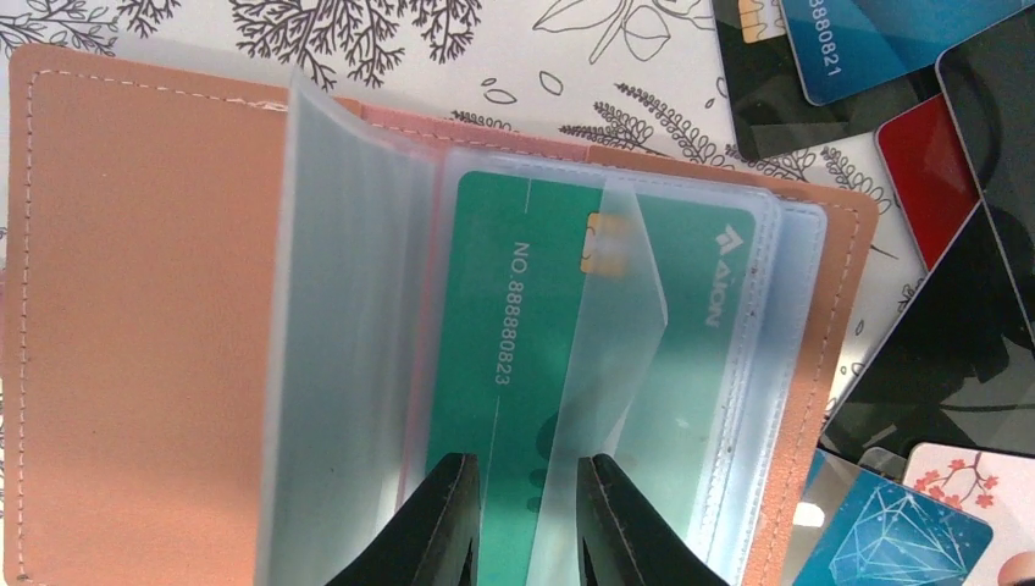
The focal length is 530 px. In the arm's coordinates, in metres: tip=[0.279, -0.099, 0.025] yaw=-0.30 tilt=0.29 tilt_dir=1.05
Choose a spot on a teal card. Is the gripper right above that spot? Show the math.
Teal card: pixel (526, 220)
Going straight down, the gripper lands at: (527, 465)
Gap right in the picture ≈ 0.000 m
Gap up in the picture ≈ 0.046 m
Picture right, in the arm's axes = (cos(yaw), sin(yaw)) = (cos(-0.30), sin(-0.30)) = (0.955, -0.296)
Picture up, in the arm's axes = (-sin(yaw), cos(yaw)) = (0.296, 0.955)
Move = gap right · picture right + gap up · picture up = 0.000 · (0.955, -0.296) + 0.046 · (0.296, 0.955) = (0.014, 0.044) m
Goal = tip + move = (0.279, -0.099) + (0.014, 0.044) = (0.293, -0.055) m
Length of the move = √(0.014² + 0.044²) = 0.046 m
Lined up (within 0.02 m)? 0.046 ≥ 0.02, so no
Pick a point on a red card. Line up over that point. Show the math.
Red card: pixel (918, 141)
Going straight down, the gripper lands at: (527, 465)
Gap right in the picture ≈ 0.080 m
Gap up in the picture ≈ 0.062 m
Picture right, in the arm's axes = (cos(yaw), sin(yaw)) = (cos(-0.30), sin(-0.30)) = (0.955, -0.296)
Picture up, in the arm's axes = (-sin(yaw), cos(yaw)) = (0.296, 0.955)
Move = gap right · picture right + gap up · picture up = 0.080 · (0.955, -0.296) + 0.062 · (0.296, 0.955) = (0.095, 0.036) m
Goal = tip + move = (0.279, -0.099) + (0.095, 0.036) = (0.374, -0.063) m
Length of the move = √(0.095² + 0.036²) = 0.102 m
Lined up already (within 0.02 m)? 0.102 ≥ 0.02, so no
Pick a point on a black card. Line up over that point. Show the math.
Black card: pixel (781, 125)
Going straight down, the gripper lands at: (527, 465)
Gap right in the picture ≈ 0.052 m
Gap up in the picture ≈ 0.064 m
Picture right, in the arm's axes = (cos(yaw), sin(yaw)) = (cos(-0.30), sin(-0.30)) = (0.955, -0.296)
Picture up, in the arm's axes = (-sin(yaw), cos(yaw)) = (0.296, 0.955)
Move = gap right · picture right + gap up · picture up = 0.052 · (0.955, -0.296) + 0.064 · (0.296, 0.955) = (0.069, 0.046) m
Goal = tip + move = (0.279, -0.099) + (0.069, 0.046) = (0.348, -0.053) m
Length of the move = √(0.069² + 0.046²) = 0.083 m
Lined up already (within 0.02 m)? 0.083 ≥ 0.02, so no
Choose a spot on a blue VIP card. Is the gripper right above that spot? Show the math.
Blue VIP card: pixel (864, 42)
Going straight down, the gripper lands at: (527, 465)
Gap right in the picture ≈ 0.068 m
Gap up in the picture ≈ 0.080 m
Picture right, in the arm's axes = (cos(yaw), sin(yaw)) = (cos(-0.30), sin(-0.30)) = (0.955, -0.296)
Picture up, in the arm's axes = (-sin(yaw), cos(yaw)) = (0.296, 0.955)
Move = gap right · picture right + gap up · picture up = 0.068 · (0.955, -0.296) + 0.080 · (0.296, 0.955) = (0.089, 0.056) m
Goal = tip + move = (0.279, -0.099) + (0.089, 0.056) = (0.368, -0.043) m
Length of the move = √(0.089² + 0.056²) = 0.105 m
Lined up (within 0.02 m)? 0.105 ≥ 0.02, so no
